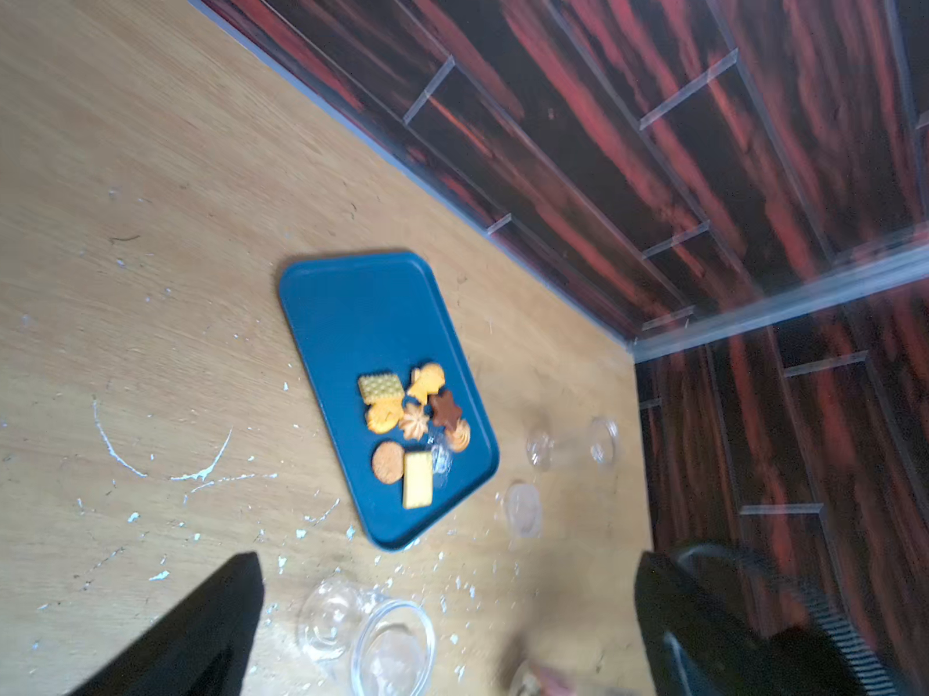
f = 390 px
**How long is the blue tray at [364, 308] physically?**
12.2 inches

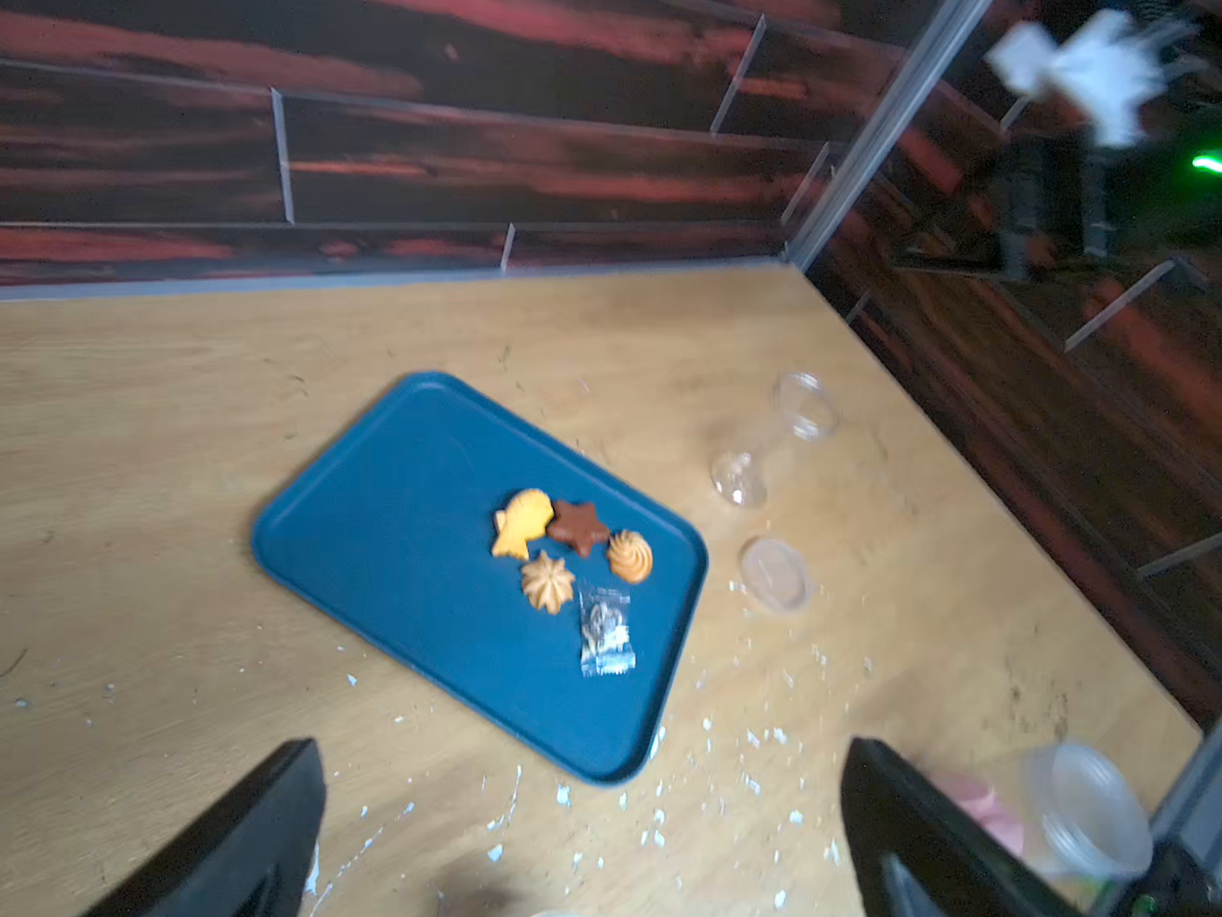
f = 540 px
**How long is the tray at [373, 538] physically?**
12.3 inches

